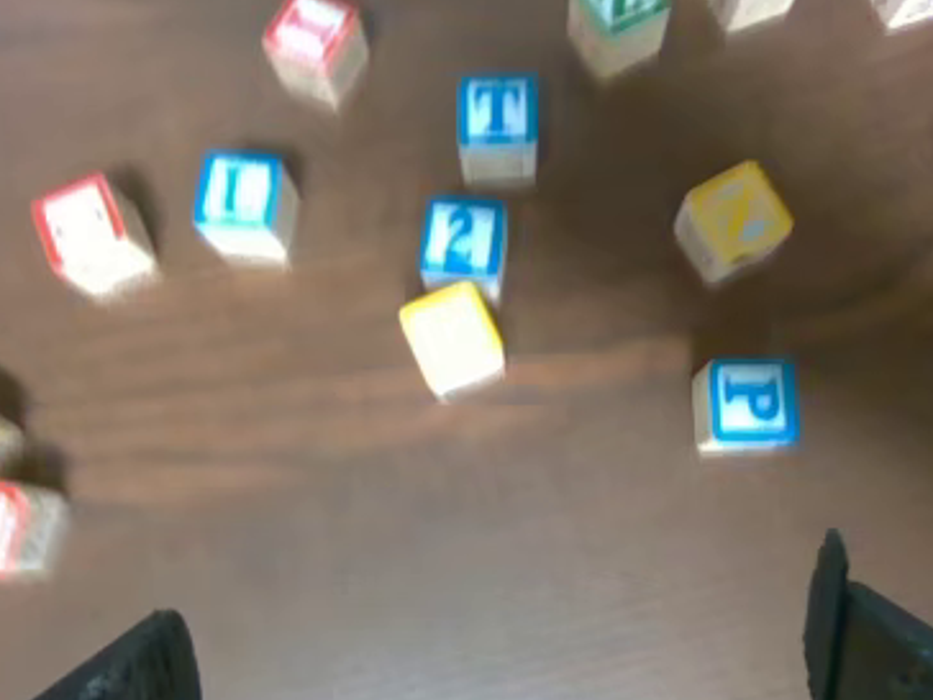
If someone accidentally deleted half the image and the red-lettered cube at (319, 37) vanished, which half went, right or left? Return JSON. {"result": "left"}
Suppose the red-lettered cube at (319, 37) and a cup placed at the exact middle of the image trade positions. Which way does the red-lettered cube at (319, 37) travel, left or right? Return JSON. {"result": "right"}
